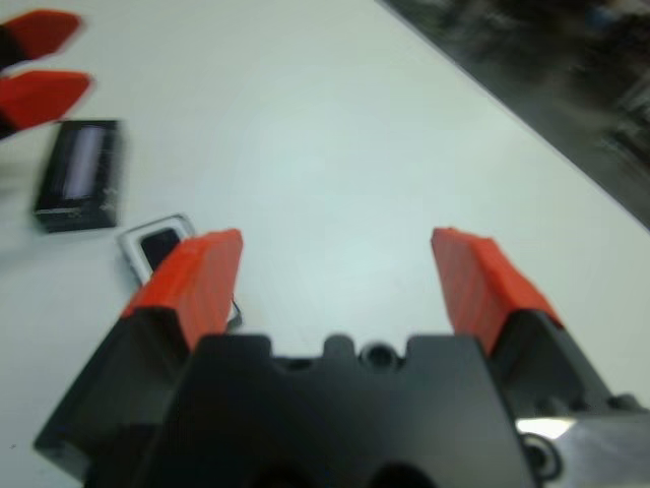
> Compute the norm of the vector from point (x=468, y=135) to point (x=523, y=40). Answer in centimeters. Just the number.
266.9
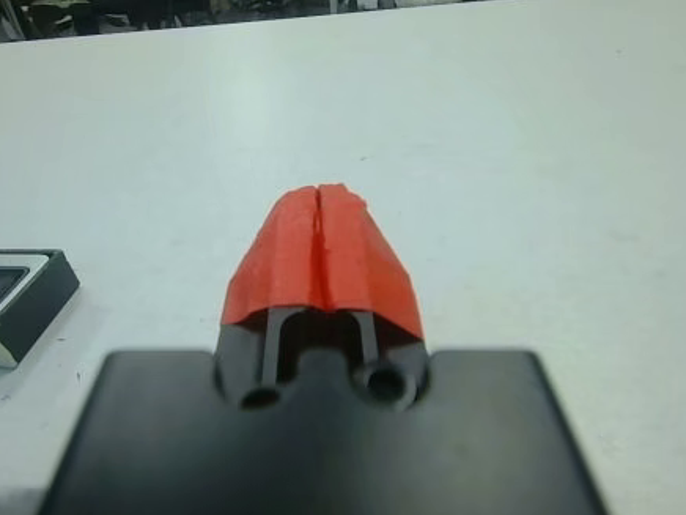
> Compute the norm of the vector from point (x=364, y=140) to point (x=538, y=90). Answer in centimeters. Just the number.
15.3
